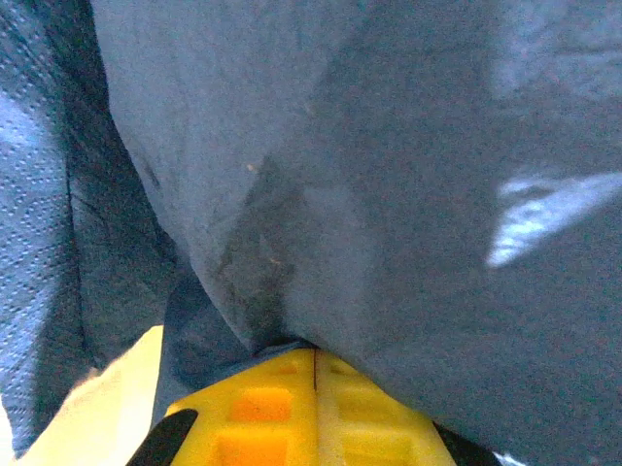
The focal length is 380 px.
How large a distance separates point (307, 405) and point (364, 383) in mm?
13

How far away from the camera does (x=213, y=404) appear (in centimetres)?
6.6

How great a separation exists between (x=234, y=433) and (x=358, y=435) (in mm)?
19

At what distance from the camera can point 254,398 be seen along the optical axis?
0.07 meters

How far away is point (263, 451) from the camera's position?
0.06m

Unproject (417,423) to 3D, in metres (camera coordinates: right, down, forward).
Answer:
(0.017, 0.030, 0.060)

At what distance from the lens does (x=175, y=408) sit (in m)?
0.07

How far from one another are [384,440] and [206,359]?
7.6 cm

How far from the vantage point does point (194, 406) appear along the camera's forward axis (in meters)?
0.07

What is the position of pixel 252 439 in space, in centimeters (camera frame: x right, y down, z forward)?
(-0.9, 3.2, 5.9)

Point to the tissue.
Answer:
[388, 147]

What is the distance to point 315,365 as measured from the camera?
82mm

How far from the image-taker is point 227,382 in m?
0.07

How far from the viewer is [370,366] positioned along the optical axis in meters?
0.07
